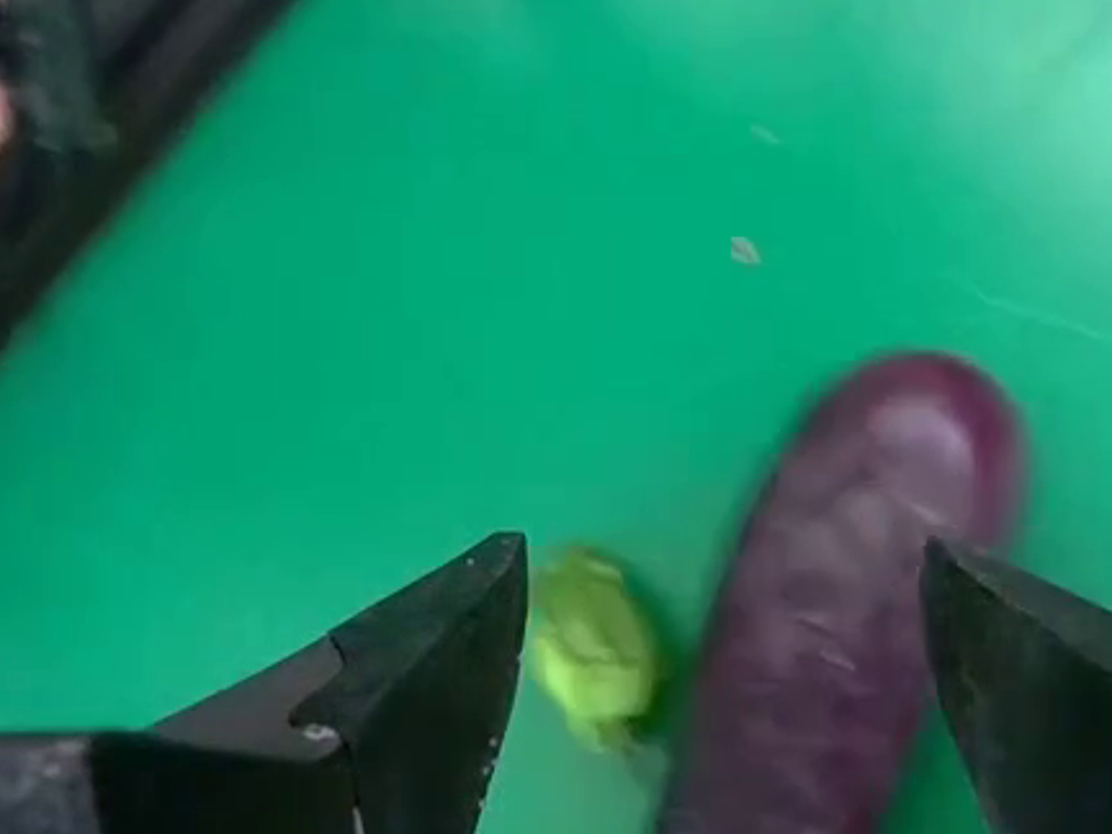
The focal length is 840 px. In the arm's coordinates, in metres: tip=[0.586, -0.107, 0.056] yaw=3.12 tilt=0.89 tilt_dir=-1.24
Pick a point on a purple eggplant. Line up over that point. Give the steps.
Purple eggplant: at (843, 621)
Spot straight below the gripper: (785, 610)
Offset right in the image ≈ 0.009 m
Offset up in the image ≈ -0.002 m
Image right, in the arm's axes = (cos(yaw), sin(yaw)) = (cos(3.12), sin(3.12)) = (-1.000, 0.022)
Image up, in the arm's axes = (-sin(yaw), cos(yaw)) = (-0.022, -1.000)
Move = offset right * image right + offset up * image up = 0.009 * (-1.000, 0.022) + (-0.002) * (-0.022, -1.000) = (-0.009, 0.002) m
Goal = tip + move = (0.586, -0.107) + (-0.009, 0.002) = (0.577, -0.105) m
Distance to move = sqrt((-0.009)^2 + 0.002^2) = 0.009 m
Lined up before moving (within 0.02 m)? 0.009 < 0.02, so yes
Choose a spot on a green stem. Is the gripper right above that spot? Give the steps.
Green stem: at (593, 649)
Spot straight below the gripper: (785, 610)
Offset right in the image ≈ -0.041 m
Offset up in the image ≈ 0.000 m
Image right, in the arm's axes = (cos(yaw), sin(yaw)) = (cos(3.12), sin(3.12)) = (-1.000, 0.022)
Image up, in the arm's axes = (-sin(yaw), cos(yaw)) = (-0.022, -1.000)
Move = offset right * image right + offset up * image up = -0.041 * (-1.000, 0.022) + 0.000 * (-0.022, -1.000) = (0.041, -0.001) m
Goal = tip + move = (0.586, -0.107) + (0.041, -0.001) = (0.627, -0.108) m
Distance to move = sqrt(0.041^2 + (-0.001)^2) = 0.041 m
Lined up (within 0.02 m)? 0.041 >= 0.02, so no
